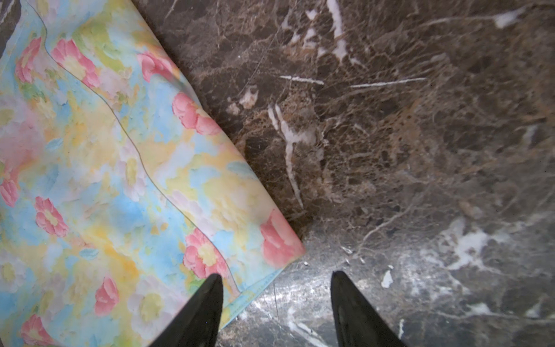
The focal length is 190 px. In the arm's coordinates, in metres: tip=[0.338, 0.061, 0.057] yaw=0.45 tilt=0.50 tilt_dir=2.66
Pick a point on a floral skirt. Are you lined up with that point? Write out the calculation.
Floral skirt: pixel (137, 206)
Spot straight below the gripper: (288, 262)
Error right in the image ≈ -0.143 m
Error up in the image ≈ 0.017 m
Image right, in the arm's axes = (cos(yaw), sin(yaw)) = (cos(0.45), sin(0.45)) = (0.900, 0.435)
Image up, in the arm's axes = (-sin(yaw), cos(yaw)) = (-0.435, 0.900)
Move = error right × image right + error up × image up = -0.143 × (0.900, 0.435) + 0.017 × (-0.435, 0.900) = (-0.136, -0.047) m
New position = tip + move = (0.338, 0.061) + (-0.136, -0.047) = (0.202, 0.014) m
Distance to move = √((-0.136)² + (-0.047)²) = 0.144 m
Lined up (within 0.02 m)? 0.144 ≥ 0.02, so no
